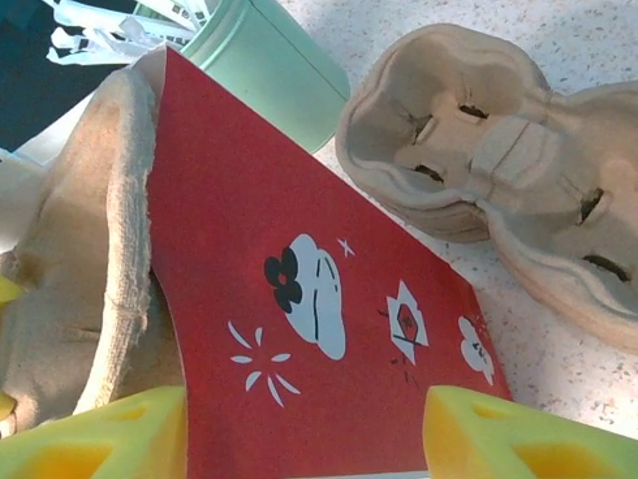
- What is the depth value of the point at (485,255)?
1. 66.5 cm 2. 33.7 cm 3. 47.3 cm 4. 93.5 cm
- 2
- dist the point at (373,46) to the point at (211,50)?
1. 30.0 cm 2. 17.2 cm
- 2
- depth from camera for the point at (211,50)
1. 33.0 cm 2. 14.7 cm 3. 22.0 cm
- 1
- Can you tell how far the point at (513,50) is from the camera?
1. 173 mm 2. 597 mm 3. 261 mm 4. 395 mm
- 3
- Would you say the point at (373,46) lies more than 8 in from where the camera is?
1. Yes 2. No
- 1
